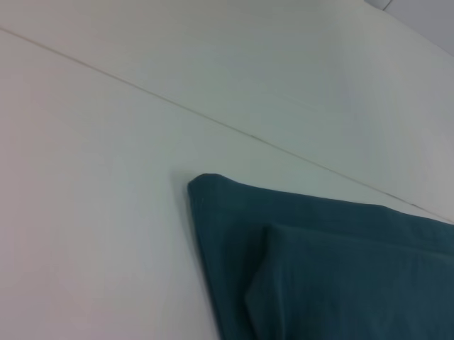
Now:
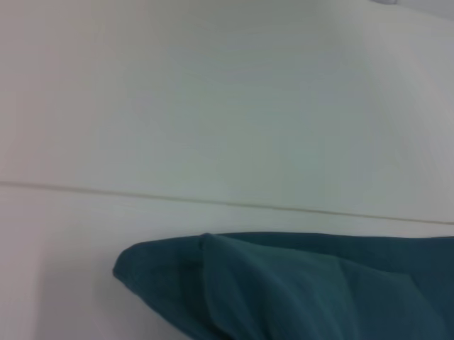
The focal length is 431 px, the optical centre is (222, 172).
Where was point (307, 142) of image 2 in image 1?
[255, 73]
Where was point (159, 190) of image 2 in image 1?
[63, 47]
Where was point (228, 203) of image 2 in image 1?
[144, 89]
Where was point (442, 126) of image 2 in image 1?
[396, 113]
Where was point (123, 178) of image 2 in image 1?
[22, 19]
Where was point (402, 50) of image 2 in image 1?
[374, 43]
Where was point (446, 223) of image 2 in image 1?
[379, 190]
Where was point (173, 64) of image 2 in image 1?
out of view
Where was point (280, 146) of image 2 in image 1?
[224, 66]
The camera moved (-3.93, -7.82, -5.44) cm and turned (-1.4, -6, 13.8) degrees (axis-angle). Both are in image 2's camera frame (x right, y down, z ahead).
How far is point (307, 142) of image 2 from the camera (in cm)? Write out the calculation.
Same point in image 1: (255, 73)
Lens distortion: small
Without the rotation = (255, 73) rotated by (1.4, 6, -13.8) degrees = (274, 50)
Parallax in y = 50 − 142 = -92 px
Pixels from centre = 50 − 172 = -122 px
Depth = (focal length × move down − pixels from centre × move ahead) ÷ parallax = (431 × (-7.82) − (-122) × (-5.44)) ÷ (-92) = (-3370.42 − 663.68) ÷ (-92) = -4034.1 ÷ (-92) = 43.8 cm
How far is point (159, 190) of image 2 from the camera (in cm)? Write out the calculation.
Same point in image 1: (63, 47)
Lens distortion: small
Without the rotation = (63, 47) rotated by (1.4, 6, -13.8) degrees = (86, 75)
Parallax in y = 75 − 190 = -115 px
Pixels from centre = 75 − 172 = -97 px
Depth = (focal length × move down − pixels from centre × move ahead) ÷ parallax = (431 × (-7.82) − (-97) × (-5.44)) ÷ (-115) = (-3370.42 − 527.68) ÷ (-115) = -3898.1 ÷ (-115) = 33.9 cm
